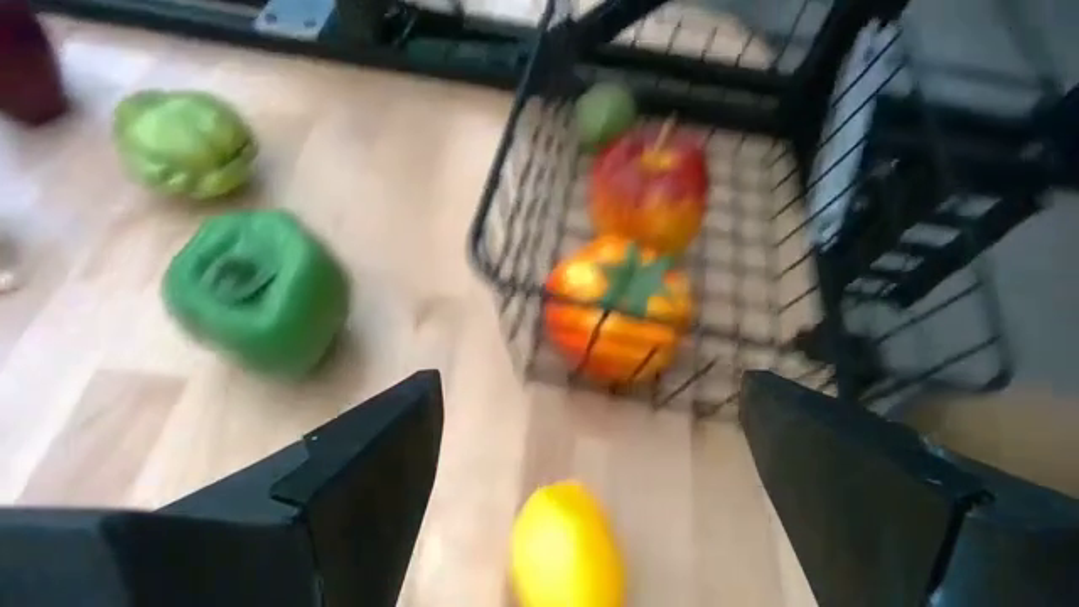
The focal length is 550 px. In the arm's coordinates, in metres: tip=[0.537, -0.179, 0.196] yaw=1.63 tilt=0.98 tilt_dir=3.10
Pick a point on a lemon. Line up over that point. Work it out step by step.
Lemon: at (567, 567)
Spot straight below the gripper: (516, 561)
Error right in the picture ~ 0.020 m
Error up in the picture ~ -0.003 m
Picture right, in the arm's axes = (cos(yaw), sin(yaw)) = (cos(1.63), sin(1.63)) = (-0.059, 0.998)
Picture up, in the arm's axes = (-sin(yaw), cos(yaw)) = (-0.998, -0.059)
Move = error right * picture right + error up * picture up = 0.020 * (-0.059, 0.998) + (-0.003) * (-0.998, -0.059) = (0.002, 0.020) m
New position = tip + move = (0.537, -0.179) + (0.002, 0.020) = (0.539, -0.159) m
Distance to move = sqrt(0.002**2 + 0.020**2) = 0.02010 m
Lined up already (within 0.02 m)? 0.02010 >= 0.02, so no
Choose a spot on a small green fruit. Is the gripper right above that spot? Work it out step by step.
Small green fruit: at (604, 117)
Spot straight below the gripper: (516, 561)
Error right in the picture ~ 0.055 m
Error up in the picture ~ 0.304 m
Picture right, in the arm's axes = (cos(yaw), sin(yaw)) = (cos(1.63), sin(1.63)) = (-0.059, 0.998)
Picture up, in the arm's axes = (-sin(yaw), cos(yaw)) = (-0.998, -0.059)
Move = error right * picture right + error up * picture up = 0.055 * (-0.059, 0.998) + 0.304 * (-0.998, -0.059) = (-0.307, 0.037) m
New position = tip + move = (0.537, -0.179) + (-0.307, 0.037) = (0.230, -0.142) m
Distance to move = sqrt((-0.307)**2 + 0.037**2) = 0.309 m
Lined up (within 0.02 m)? 0.309 >= 0.02, so no
